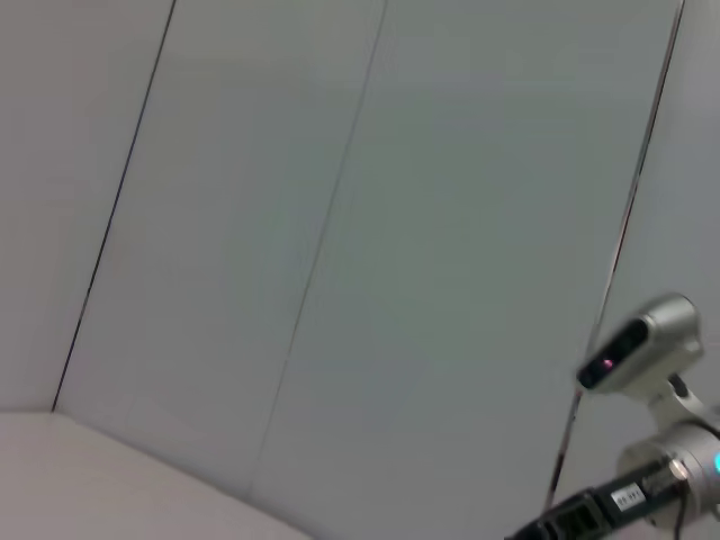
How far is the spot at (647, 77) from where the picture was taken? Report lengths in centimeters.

Around 77.7 centimeters.

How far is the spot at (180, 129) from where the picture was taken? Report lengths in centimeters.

Around 106.7 centimeters.

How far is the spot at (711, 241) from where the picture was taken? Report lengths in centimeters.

Around 72.3 centimeters.

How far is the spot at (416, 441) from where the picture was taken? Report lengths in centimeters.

Around 82.6 centimeters.

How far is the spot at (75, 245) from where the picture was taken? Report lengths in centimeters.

Around 104.3 centimeters.

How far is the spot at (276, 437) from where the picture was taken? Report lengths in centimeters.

Around 91.2 centimeters.

